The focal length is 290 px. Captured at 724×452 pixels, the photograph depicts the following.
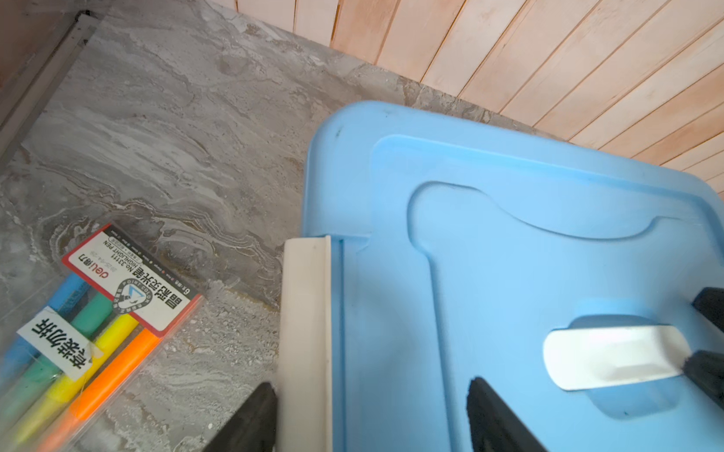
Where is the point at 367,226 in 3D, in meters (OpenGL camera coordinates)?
(0.002, -0.001, -0.123)

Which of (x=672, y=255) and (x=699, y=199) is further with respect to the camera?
(x=699, y=199)

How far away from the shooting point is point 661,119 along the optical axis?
1.476 ft

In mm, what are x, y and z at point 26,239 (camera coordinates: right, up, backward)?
(-262, -9, -238)

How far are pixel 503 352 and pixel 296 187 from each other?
0.252 m

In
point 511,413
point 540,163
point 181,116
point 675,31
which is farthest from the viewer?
point 675,31

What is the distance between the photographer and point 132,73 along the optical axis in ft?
1.022

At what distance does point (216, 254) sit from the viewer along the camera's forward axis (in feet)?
0.898

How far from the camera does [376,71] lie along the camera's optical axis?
0.418 m

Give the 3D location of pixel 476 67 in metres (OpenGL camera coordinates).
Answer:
(0.162, 0.209, -0.410)

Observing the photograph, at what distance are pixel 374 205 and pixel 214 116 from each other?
270mm

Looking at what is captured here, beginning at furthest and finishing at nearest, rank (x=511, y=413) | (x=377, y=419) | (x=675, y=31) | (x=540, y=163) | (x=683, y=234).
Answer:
1. (x=675, y=31)
2. (x=683, y=234)
3. (x=540, y=163)
4. (x=377, y=419)
5. (x=511, y=413)

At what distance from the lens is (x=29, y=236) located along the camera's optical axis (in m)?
0.239

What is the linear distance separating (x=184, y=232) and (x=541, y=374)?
287 mm

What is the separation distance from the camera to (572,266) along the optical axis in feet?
0.506

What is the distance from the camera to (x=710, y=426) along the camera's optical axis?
0.473 ft

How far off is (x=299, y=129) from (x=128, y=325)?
9.28 inches

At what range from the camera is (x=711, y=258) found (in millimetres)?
200

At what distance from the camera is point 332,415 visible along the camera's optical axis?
9.9 cm

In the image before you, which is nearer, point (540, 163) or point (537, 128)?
point (540, 163)

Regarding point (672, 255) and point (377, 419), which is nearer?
point (377, 419)

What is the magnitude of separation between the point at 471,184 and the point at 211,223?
23.9cm

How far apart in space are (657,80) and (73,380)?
701 mm
